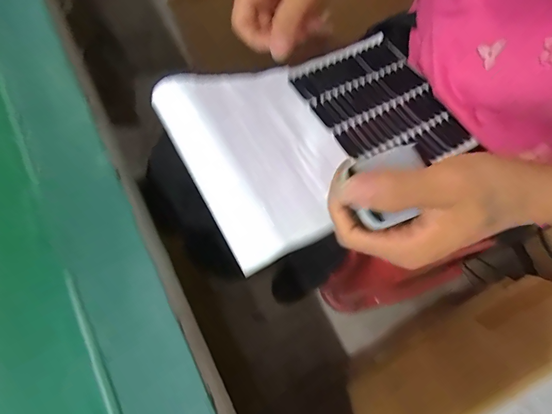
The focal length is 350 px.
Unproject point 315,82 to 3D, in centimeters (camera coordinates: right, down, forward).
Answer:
(4.2, -13.0, 36.7)

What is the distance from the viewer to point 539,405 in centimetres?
53.6

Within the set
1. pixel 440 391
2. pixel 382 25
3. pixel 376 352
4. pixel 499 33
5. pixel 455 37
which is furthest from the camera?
pixel 376 352

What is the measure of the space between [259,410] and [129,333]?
402 millimetres

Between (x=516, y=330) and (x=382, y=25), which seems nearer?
(x=382, y=25)

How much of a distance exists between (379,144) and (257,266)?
173 millimetres

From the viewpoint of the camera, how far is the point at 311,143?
1.073 feet

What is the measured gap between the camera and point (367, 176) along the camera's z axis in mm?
198

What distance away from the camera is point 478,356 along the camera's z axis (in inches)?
20.87

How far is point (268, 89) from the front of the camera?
1.139ft

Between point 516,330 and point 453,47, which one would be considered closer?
point 453,47

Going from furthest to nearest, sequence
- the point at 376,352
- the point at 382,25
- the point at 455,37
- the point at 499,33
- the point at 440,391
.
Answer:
the point at 376,352 → the point at 440,391 → the point at 382,25 → the point at 455,37 → the point at 499,33

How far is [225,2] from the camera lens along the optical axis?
580 mm

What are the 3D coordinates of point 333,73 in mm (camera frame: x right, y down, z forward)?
(62, -143, 377)

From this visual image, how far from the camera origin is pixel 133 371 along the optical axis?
42.7 centimetres

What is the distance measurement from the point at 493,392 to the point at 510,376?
0.034 meters

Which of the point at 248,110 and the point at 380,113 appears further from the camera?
the point at 380,113

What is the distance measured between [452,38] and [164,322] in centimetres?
45.3

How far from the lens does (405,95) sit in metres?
0.368

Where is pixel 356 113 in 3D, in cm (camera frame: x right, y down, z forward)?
(8.0, -9.3, 35.1)

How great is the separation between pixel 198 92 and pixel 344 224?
0.172m

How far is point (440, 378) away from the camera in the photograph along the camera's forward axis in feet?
1.752

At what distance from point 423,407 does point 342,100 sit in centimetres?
44.9
